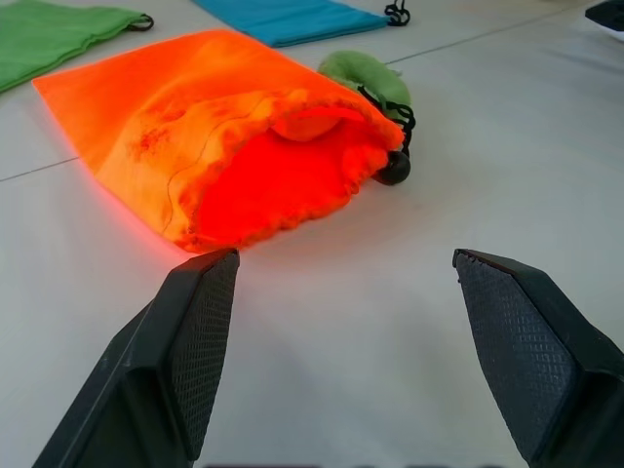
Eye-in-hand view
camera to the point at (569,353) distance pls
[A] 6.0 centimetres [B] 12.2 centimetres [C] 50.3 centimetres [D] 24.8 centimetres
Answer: [A]
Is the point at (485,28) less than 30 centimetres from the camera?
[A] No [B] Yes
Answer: [A]
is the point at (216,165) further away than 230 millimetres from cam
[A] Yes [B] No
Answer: [B]
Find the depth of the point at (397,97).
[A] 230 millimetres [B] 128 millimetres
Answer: [A]
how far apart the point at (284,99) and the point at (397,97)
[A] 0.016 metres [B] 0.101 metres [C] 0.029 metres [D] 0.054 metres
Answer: [B]
